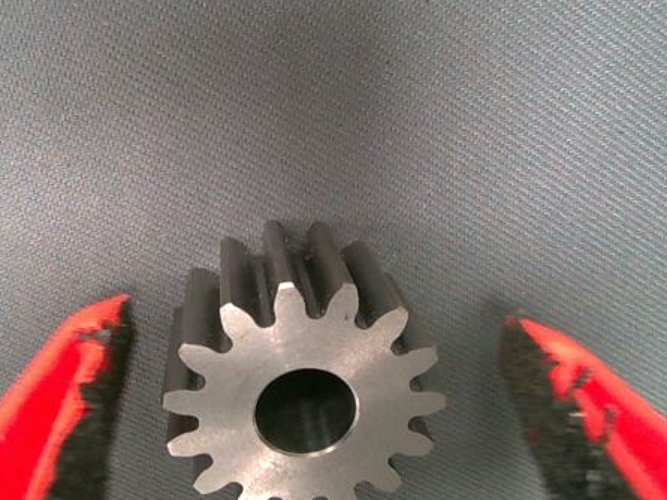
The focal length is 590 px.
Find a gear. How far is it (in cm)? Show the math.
Location: (293, 366)
Edges: (170, 356), (420, 389)
Apparent size = sqrt((420 - 170)^2 + (389 - 356)^2) = 252 px
Real size ≈ 3.7 cm
Distance from the camera = focal length * real size / apparent size = 590 * 3.7 / 252 = 8.7 cm
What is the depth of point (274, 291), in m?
0.082
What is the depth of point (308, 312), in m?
0.081
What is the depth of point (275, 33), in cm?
9.4
